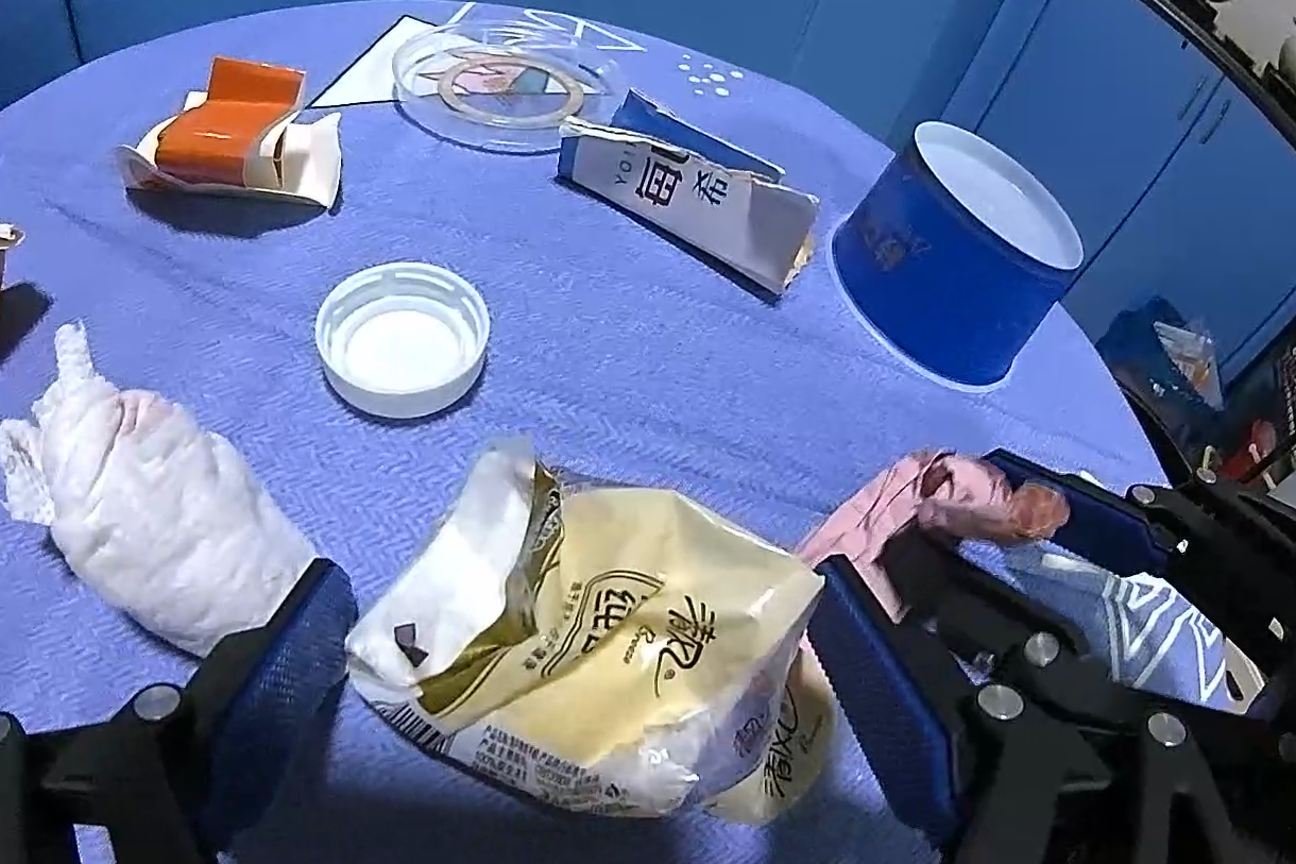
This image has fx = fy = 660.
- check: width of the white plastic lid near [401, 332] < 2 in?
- yes
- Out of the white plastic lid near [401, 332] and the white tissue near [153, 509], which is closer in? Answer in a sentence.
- Of the two, the white plastic lid near [401, 332] and the white tissue near [153, 509], the one nearest the camera is the white tissue.
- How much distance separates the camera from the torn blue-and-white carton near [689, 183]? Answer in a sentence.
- The distance between the lens and the torn blue-and-white carton near [689, 183] is 7 in.
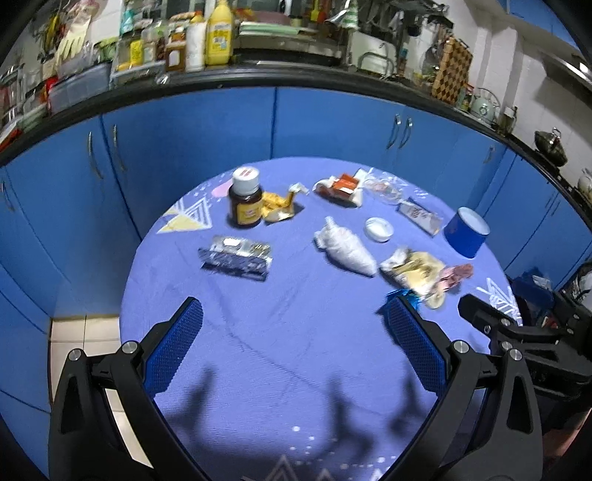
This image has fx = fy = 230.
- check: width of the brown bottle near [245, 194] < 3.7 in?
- yes
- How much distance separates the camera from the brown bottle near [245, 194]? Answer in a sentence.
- The distance between the lens and the brown bottle near [245, 194] is 10 in.
